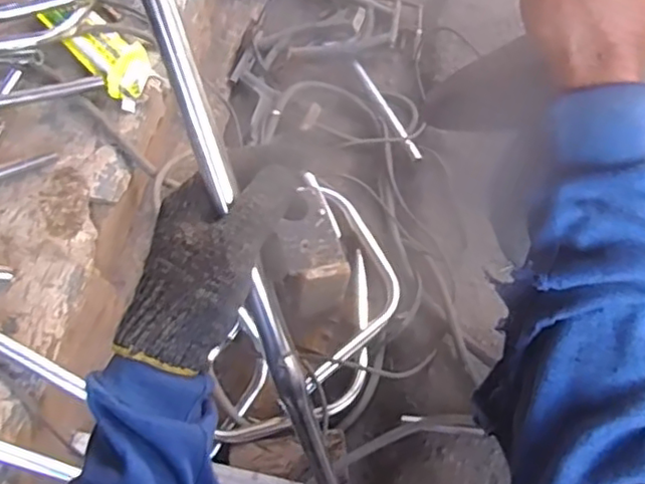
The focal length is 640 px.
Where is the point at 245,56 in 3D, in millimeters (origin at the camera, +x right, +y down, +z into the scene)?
(-144, -349, 1182)

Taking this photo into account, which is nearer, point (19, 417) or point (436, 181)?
point (19, 417)

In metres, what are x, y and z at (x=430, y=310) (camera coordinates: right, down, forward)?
(0.149, 0.092, 0.900)

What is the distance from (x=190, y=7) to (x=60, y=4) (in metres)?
0.213

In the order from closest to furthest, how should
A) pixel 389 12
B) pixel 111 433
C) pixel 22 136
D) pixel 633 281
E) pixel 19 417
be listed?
1. pixel 633 281
2. pixel 111 433
3. pixel 19 417
4. pixel 22 136
5. pixel 389 12

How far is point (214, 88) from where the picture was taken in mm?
1136

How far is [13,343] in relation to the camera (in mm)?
802

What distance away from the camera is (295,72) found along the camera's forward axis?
3.795 feet

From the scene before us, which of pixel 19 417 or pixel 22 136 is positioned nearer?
pixel 19 417

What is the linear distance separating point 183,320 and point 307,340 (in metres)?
0.578

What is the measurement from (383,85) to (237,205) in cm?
84.4

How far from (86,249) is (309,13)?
651 millimetres

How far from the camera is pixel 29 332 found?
0.817 metres

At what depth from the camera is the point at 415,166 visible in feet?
3.446

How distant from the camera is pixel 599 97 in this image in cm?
29.0

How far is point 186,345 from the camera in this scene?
14.63 inches

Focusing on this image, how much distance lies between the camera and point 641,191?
28.3cm

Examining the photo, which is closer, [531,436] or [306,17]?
[531,436]

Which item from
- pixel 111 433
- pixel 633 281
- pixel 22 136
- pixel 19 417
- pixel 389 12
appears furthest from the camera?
pixel 389 12

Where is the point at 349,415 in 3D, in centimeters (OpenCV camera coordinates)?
(3.6, 22.9, 88.9)

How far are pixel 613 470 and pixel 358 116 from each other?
87.3cm

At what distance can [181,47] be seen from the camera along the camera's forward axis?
0.369 meters
